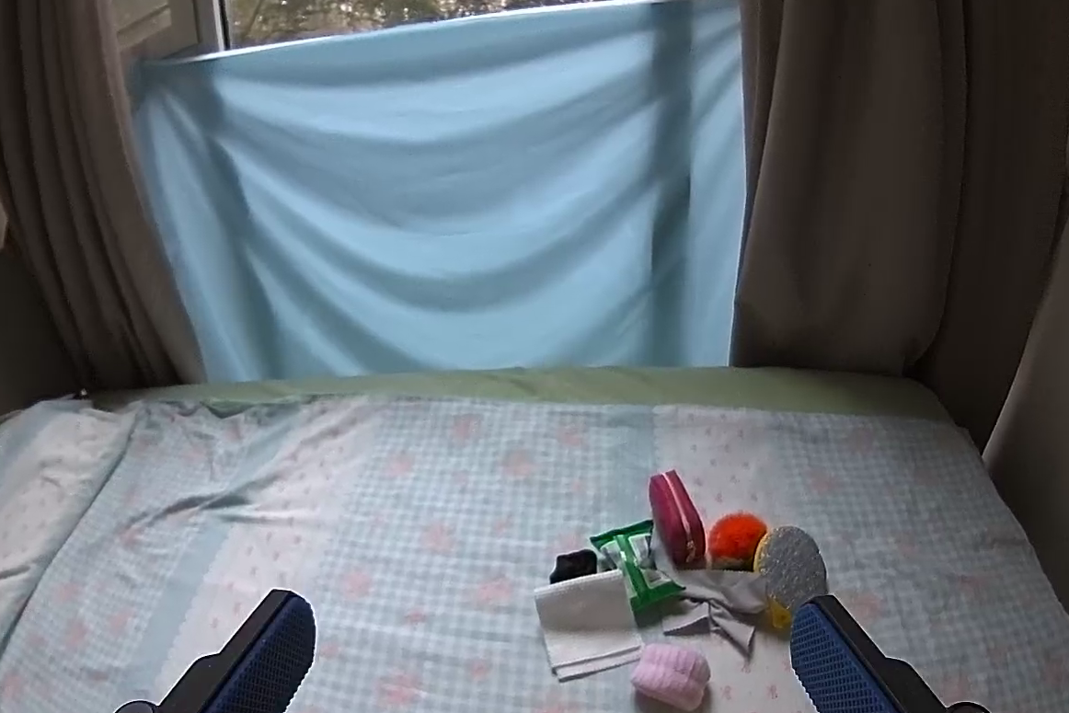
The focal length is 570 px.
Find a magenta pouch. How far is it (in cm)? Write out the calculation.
Position in the image: (677, 517)
Opposite edges: (661, 472), (692, 568)
Size in the image = sqrt((692 - 661)^2 + (568 - 472)^2) = 101 px
Actual size: about 11.8 cm
Depth = focal length * actual size / size in the image = 570 * 11.8 / 101 = 66.6 cm
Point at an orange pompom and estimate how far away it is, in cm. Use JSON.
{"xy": [737, 538], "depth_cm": 60.2}
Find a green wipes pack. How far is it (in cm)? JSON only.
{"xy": [638, 563], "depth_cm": 60.7}
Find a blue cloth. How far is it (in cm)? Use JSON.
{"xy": [445, 204], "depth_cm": 101.5}
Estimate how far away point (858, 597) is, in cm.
57.6
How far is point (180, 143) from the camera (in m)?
0.907
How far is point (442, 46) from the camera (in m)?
0.819
